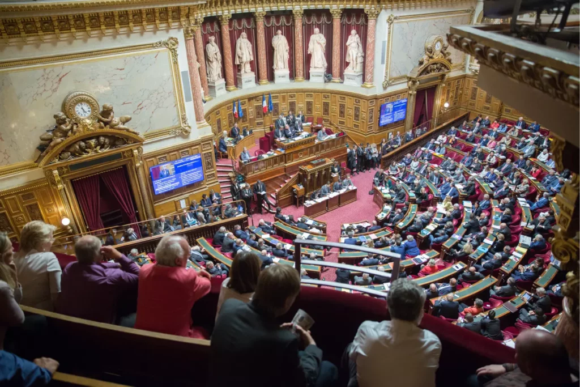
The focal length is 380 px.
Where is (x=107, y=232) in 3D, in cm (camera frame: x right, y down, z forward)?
(-579, 124, 1209)

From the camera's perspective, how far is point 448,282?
358 inches

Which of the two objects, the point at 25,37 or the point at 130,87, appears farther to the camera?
the point at 130,87

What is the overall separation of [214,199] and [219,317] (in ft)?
36.9

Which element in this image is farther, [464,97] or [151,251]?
[464,97]

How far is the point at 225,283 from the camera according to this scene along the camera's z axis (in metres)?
2.87

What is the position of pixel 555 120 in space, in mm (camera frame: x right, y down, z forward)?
(1568, -432, 2254)

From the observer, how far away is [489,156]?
48.7 ft

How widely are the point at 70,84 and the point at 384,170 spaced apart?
12022mm

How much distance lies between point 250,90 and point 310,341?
55.2 ft

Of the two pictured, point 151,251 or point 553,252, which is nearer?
point 553,252

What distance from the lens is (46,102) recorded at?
10000 mm

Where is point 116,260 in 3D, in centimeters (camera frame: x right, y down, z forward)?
(-154, 60, 340)

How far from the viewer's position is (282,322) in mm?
3109

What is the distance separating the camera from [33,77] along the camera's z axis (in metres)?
9.70

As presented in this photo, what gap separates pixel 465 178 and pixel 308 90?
855 cm

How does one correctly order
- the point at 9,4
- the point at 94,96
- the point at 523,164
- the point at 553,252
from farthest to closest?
1. the point at 523,164
2. the point at 94,96
3. the point at 9,4
4. the point at 553,252

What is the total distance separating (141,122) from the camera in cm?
1166

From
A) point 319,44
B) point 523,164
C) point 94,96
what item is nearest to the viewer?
point 94,96

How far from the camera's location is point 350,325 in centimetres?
302

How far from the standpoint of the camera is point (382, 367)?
2.34 metres

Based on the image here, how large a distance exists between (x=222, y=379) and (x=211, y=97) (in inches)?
633

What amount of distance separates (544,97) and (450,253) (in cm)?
873
